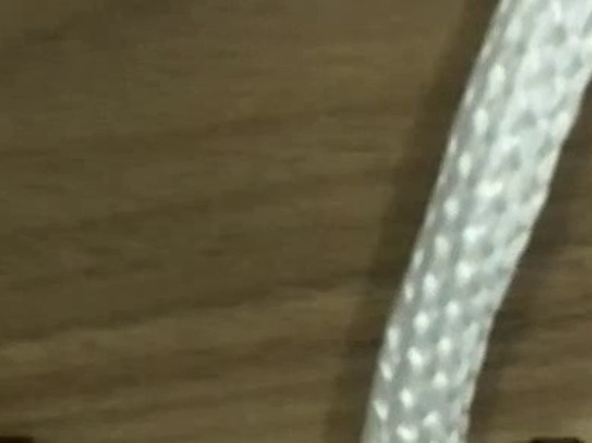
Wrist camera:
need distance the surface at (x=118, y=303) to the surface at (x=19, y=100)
approx. 31 mm
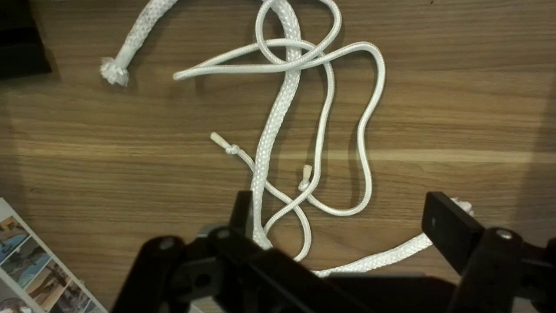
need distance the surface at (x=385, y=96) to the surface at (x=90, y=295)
approx. 390 mm
